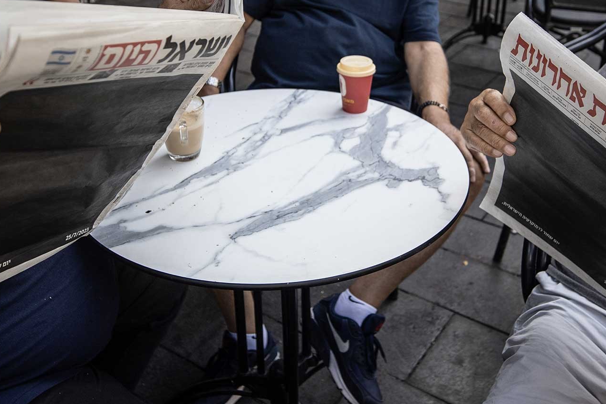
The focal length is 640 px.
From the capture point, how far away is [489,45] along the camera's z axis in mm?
4174

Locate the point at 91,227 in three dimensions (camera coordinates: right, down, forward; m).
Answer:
(-0.37, 0.04, 1.19)

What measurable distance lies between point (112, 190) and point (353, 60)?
31.9 inches

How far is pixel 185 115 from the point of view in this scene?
1492 mm

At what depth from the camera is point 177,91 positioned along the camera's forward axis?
1.05 meters

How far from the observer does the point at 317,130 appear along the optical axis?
5.63 feet

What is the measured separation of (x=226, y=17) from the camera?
0.97 meters

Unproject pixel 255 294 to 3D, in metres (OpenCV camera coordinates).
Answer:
(-0.14, 0.27, 2.00)

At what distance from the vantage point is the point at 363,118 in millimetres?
1781

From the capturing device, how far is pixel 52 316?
132cm

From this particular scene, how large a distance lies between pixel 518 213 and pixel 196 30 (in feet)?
2.45

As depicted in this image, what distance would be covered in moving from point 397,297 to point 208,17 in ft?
5.18

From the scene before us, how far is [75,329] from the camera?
136cm

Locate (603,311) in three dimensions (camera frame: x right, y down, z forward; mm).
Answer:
(652, 231, 1373)

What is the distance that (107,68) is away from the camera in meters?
0.85

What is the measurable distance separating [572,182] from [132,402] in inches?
37.6

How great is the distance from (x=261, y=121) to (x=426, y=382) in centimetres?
93
